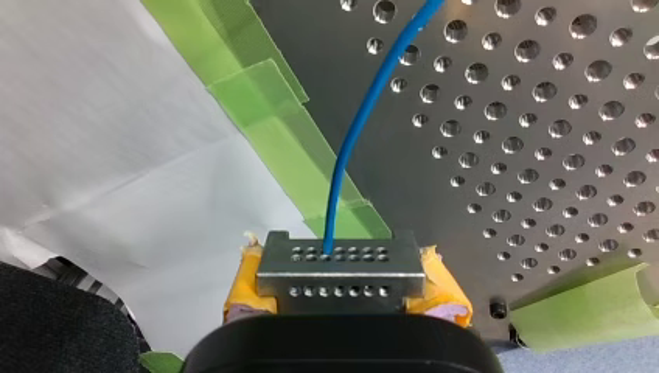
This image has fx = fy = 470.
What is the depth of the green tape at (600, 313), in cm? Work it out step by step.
Real span: about 3.4 cm
Edges: (577, 287), (592, 342)
Span in the image = sqrt((592 - 577)^2 + (342 - 287)^2) = 57 px
Distance from the camera = focal length * real span / span in the image = 470 * 3.4 / 57 = 28.0 cm
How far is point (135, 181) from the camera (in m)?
0.292
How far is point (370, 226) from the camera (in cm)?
26.5
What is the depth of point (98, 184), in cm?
30.6
